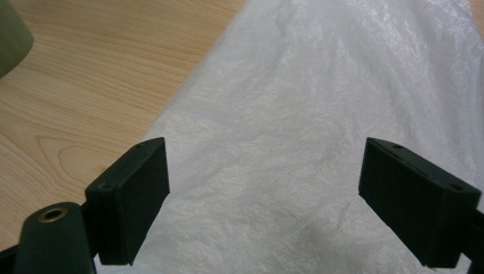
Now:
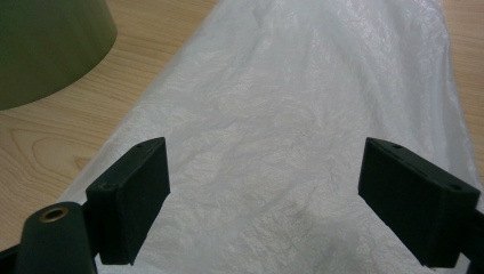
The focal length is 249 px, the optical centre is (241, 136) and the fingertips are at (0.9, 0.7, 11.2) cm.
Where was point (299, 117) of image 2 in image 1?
[328, 130]
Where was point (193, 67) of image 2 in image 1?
[217, 77]
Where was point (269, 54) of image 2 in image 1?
[294, 64]
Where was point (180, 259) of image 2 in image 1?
out of view
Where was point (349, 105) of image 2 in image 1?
[380, 119]
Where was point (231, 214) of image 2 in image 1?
[260, 230]
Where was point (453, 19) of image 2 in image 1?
out of view
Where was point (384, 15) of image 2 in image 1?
[411, 24]
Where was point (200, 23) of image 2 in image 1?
[222, 32]
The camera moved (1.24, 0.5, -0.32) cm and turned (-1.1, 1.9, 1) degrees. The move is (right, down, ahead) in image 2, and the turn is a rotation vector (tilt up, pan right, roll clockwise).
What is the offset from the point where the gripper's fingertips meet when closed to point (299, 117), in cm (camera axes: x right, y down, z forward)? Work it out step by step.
Same point in image 1: (328, 130)
Lens distortion: small
With the camera's turn undone = (328, 130) rotated by (1.1, -1.9, -1) degrees = (319, 124)
Shift in x = 319 − 299 = 20 px
Pixels from centre = 319 − 241 = 78 px
Depth = (focal length × move right − pixels from centre × move ahead) / shift = (249 × 1.24 − 78 × (-0.32)) / 20 = (308.76 − (-24.96)) / 20 = 333.72 / 20 = 16.7 cm
Right of the camera = (x − centre x) × depth / focal length = (299 − 241) × 16.7 / 249 = 3.9 cm
Down from the camera = (y − centre y) × depth / focal length = (117 − 136) × 16.7 / 249 = -1.3 cm
From the fingertips = (right, down, depth) − fingertips = (3.9, -1.3, 16.7) − (0.9, 0.7, 11.2) = (3.0, -2.0, 5.5) cm
Between the fingers? no
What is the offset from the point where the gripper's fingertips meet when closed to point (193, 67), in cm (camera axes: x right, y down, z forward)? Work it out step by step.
Same point in image 1: (217, 77)
Lens distortion: small
With the camera's turn undone = (217, 77) rotated by (1.1, -1.9, -1) degrees = (207, 72)
Shift in x = 207 − 193 = 14 px
Pixels from centre = 207 − 241 = -34 px
Depth = (focal length × move right − pixels from centre × move ahead) / shift = (249 × 1.24 − (-34) × (-0.32)) / 14 = (308.76 − 10.88) / 14 = 297.88 / 14 = 21.3 cm
Right of the camera = (x − centre x) × depth / focal length = (193 − 241) × 21.3 / 249 = -4.1 cm
Down from the camera = (y − centre y) × depth / focal length = (67 − 136) × 21.3 / 249 = -5.9 cm
From the fingertips = (right, down, depth) − fingertips = (-4.1, -5.9, 21.3) − (0.9, 0.7, 11.2) = (-5.0, -6.6, 10.1) cm
Between the fingers? no
